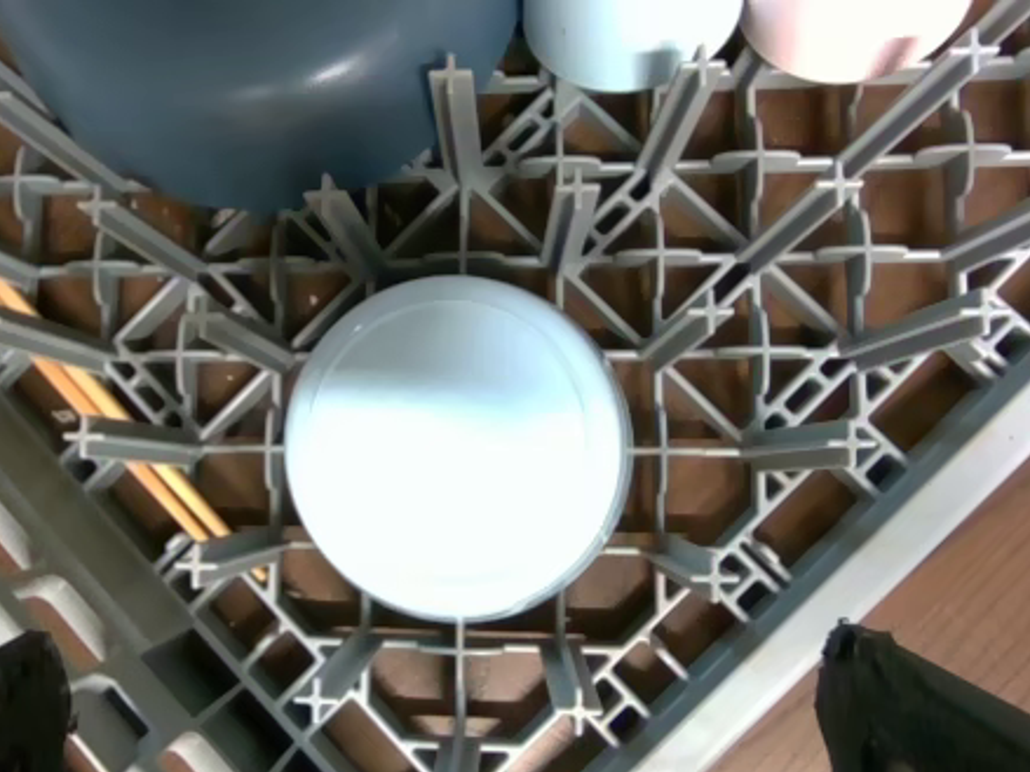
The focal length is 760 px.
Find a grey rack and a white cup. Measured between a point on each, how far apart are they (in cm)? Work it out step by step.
Grey rack: pixel (191, 695), depth ≈ 27.0 cm
White cup: pixel (613, 45), depth ≈ 24.8 cm
Offset in the image plane ≈ 26.4 cm
Depth offset = 27.0 − 24.8 = 2.2 cm
Straight-line distance = √(offset in the image plane² + depth offset²) = √(26.4² + 2.2²) = 26.5 cm
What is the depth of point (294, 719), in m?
0.297
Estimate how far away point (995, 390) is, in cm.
27.5
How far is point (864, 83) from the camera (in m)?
0.287
